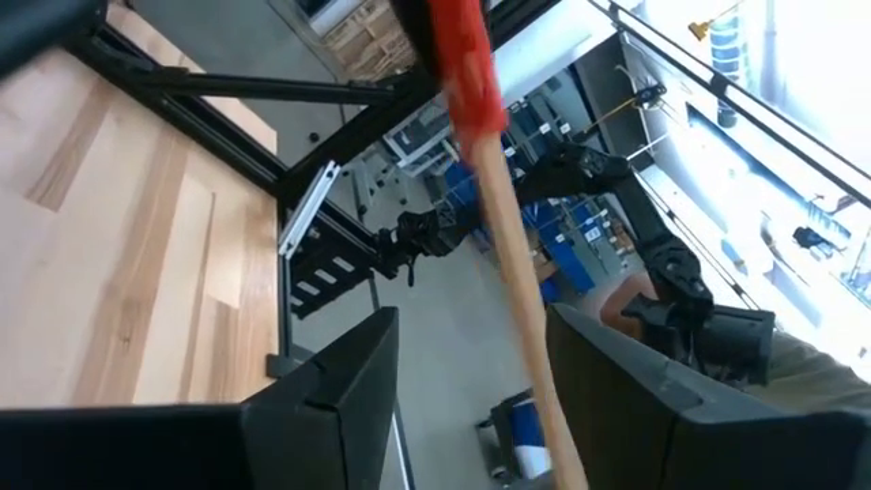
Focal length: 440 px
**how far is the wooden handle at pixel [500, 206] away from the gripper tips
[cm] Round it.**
roughly 5 cm

